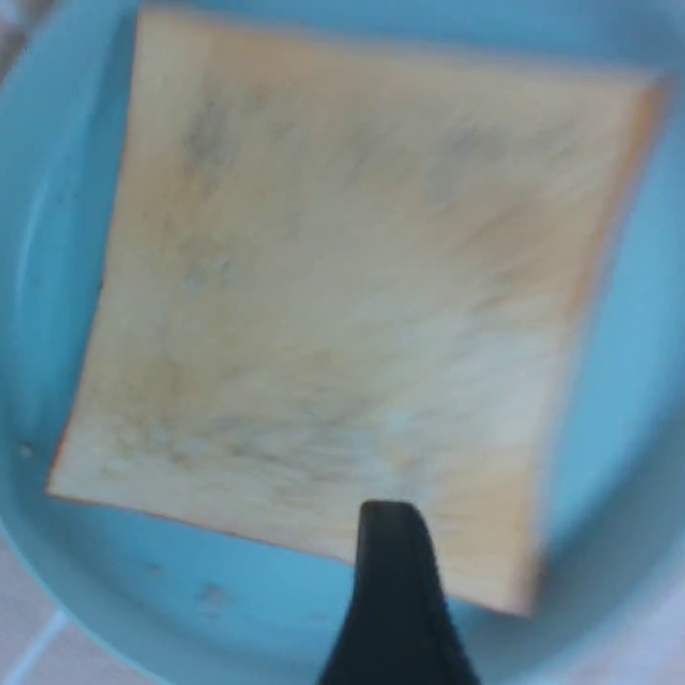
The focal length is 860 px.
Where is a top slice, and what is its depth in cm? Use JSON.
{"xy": [373, 188], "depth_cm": 18.6}
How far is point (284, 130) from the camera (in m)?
0.19
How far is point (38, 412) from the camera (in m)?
0.22
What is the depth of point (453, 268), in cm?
18.2
